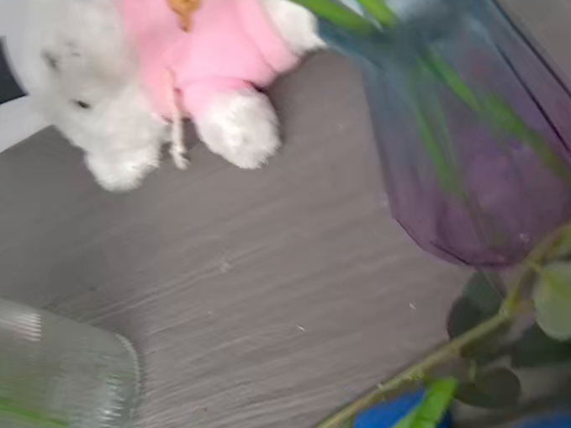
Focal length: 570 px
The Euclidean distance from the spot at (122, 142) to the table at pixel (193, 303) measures 13 cm.
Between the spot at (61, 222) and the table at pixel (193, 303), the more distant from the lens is the spot at (61, 222).
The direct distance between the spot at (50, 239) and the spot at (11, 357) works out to 20 cm.
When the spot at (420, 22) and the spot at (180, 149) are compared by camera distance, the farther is the spot at (180, 149).
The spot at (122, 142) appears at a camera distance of 43 cm.
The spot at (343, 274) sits 31 cm from the camera.
